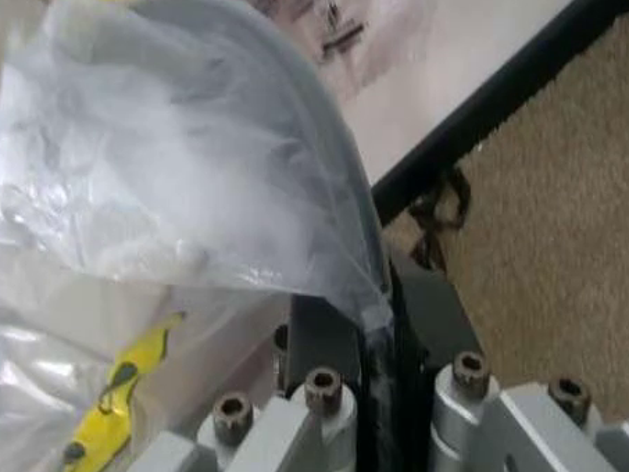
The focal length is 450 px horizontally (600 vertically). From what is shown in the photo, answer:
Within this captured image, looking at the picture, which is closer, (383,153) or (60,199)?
(60,199)

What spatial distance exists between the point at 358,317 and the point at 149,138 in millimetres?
72

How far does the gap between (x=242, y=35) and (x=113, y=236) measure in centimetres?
5.7

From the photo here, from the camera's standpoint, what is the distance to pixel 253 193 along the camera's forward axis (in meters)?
0.12

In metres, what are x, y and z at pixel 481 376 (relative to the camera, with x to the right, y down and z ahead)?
(0.031, 0.020, 0.083)

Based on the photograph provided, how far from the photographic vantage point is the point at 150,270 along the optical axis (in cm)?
12.7

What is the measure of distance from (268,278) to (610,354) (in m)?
0.36

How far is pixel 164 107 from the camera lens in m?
0.13

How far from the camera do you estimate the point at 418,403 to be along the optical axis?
0.300ft

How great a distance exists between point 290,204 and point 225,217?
0.02 meters

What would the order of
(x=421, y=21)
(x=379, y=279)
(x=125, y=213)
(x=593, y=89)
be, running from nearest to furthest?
(x=379, y=279)
(x=125, y=213)
(x=421, y=21)
(x=593, y=89)

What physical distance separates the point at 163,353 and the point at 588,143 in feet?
1.38

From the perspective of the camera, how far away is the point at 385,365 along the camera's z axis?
10.3 centimetres

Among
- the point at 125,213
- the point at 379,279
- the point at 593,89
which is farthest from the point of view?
the point at 593,89

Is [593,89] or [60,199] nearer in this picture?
[60,199]

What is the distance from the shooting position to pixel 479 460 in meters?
0.08

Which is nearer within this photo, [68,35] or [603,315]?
[68,35]

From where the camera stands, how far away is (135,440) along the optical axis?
5.48 inches

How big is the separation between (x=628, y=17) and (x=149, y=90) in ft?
1.53

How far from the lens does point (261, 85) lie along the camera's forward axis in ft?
0.41

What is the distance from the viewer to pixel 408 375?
0.10 m

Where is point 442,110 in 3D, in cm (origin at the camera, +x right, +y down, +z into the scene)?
(13.0, -9.6, 46.6)

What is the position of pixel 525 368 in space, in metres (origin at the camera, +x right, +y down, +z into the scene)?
(0.189, 0.089, 0.400)
